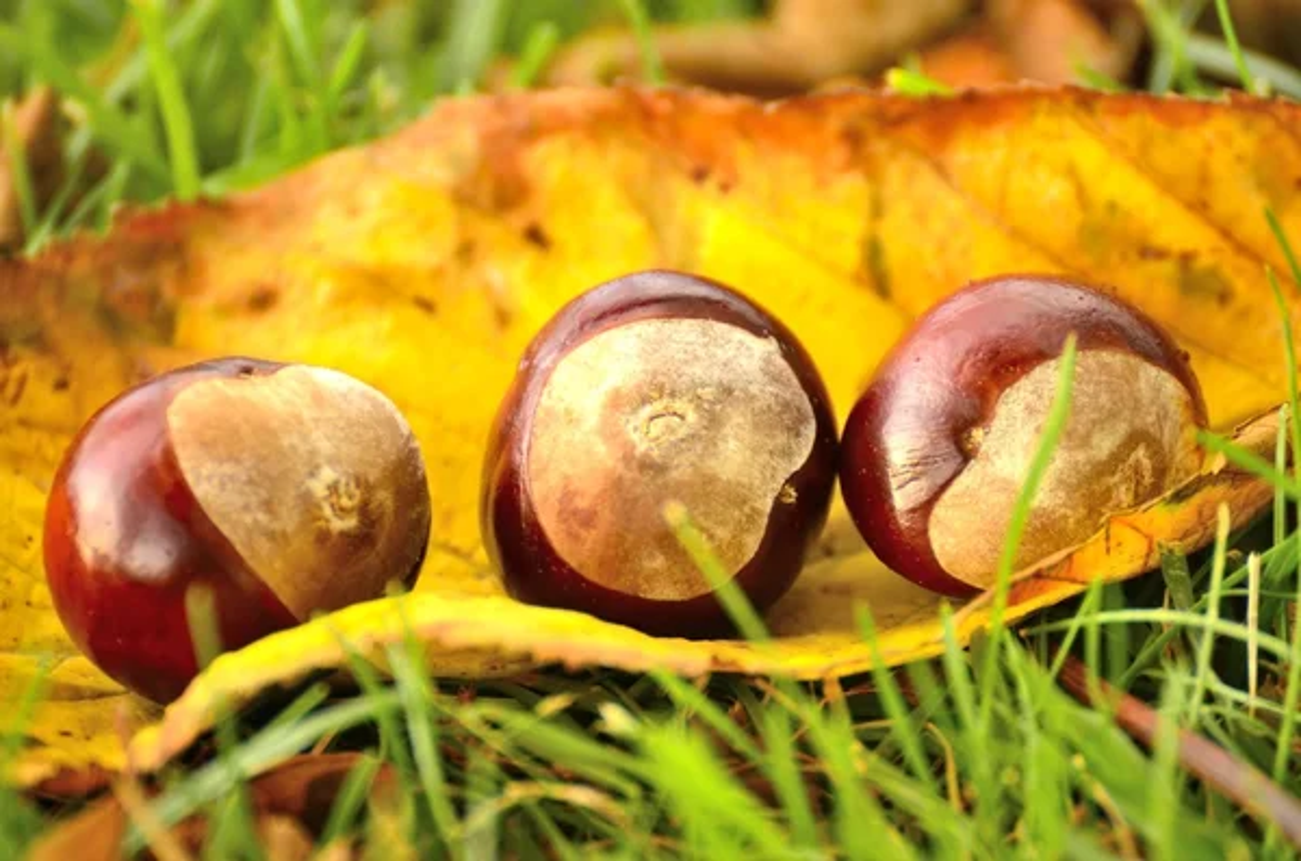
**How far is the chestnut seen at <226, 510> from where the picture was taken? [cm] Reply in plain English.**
From where the picture was taken, the chestnut seen at <226, 510> is about 21.8 cm away.

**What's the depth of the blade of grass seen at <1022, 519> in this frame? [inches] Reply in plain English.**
The range from the camera to the blade of grass seen at <1022, 519> is 8.1 in.

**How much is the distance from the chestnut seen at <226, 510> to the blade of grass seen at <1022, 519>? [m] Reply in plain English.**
The vector from the chestnut seen at <226, 510> to the blade of grass seen at <1022, 519> has a length of 0.065 m.

